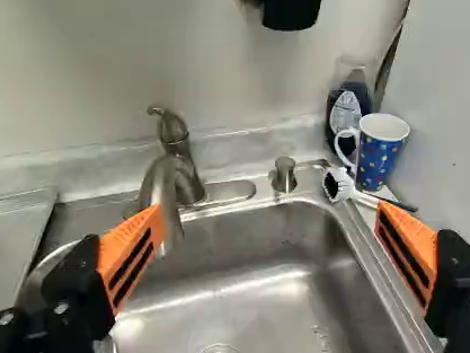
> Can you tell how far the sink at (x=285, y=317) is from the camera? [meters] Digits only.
0.560
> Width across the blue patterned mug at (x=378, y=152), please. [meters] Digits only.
0.135
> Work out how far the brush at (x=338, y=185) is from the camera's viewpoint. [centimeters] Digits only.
50.9
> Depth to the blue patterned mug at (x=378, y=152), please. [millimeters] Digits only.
486
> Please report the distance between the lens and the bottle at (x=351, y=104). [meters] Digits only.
0.523
